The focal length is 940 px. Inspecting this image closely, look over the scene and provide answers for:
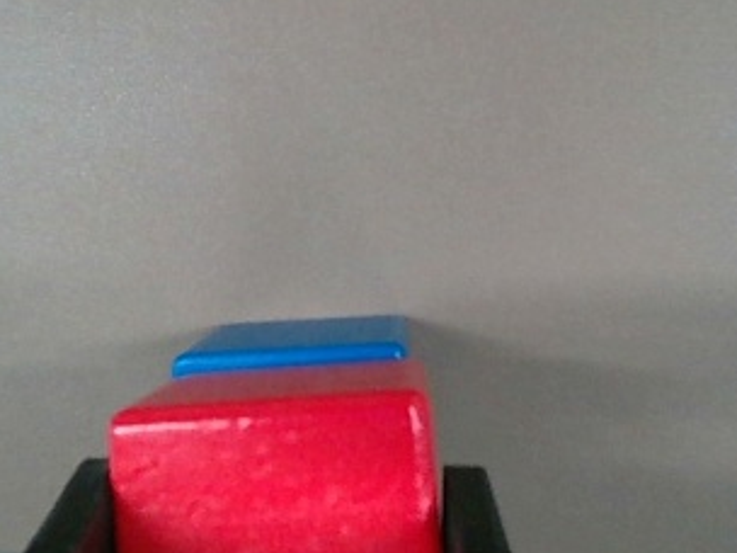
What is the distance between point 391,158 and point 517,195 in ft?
0.109

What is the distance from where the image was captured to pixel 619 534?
0.244 m

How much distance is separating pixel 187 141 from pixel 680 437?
14.5 centimetres

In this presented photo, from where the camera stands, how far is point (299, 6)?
0.235m

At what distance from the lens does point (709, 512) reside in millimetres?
243

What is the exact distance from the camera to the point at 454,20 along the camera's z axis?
0.234 metres

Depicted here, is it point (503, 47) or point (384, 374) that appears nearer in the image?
point (384, 374)

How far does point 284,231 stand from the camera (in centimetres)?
24.0

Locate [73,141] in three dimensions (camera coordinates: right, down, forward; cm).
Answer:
(-7.7, -3.5, 24.0)

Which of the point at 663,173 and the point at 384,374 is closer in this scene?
the point at 384,374

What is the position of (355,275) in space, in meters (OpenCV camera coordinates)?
(-0.003, -0.001, 0.241)

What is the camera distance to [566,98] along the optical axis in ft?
0.770

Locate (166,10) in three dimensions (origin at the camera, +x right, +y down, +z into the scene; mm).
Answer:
(-52, -69, 237)

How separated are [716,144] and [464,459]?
0.102 meters

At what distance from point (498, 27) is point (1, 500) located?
0.177m

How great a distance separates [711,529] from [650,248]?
72 millimetres

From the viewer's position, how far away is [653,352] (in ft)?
0.786

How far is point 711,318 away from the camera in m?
0.238

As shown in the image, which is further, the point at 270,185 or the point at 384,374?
the point at 270,185

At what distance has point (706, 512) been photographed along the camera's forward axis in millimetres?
243

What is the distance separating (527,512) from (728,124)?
110 mm
